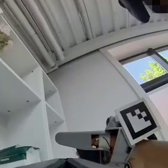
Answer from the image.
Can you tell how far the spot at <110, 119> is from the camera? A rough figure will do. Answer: 0.21 m
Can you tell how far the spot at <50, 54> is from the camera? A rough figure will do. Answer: 1.60 m
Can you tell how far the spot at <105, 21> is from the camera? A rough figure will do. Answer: 1.76 m
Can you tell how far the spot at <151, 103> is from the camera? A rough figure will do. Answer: 0.99 m
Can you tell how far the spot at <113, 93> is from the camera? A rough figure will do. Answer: 1.19 m
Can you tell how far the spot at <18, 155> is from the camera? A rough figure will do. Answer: 0.19 m
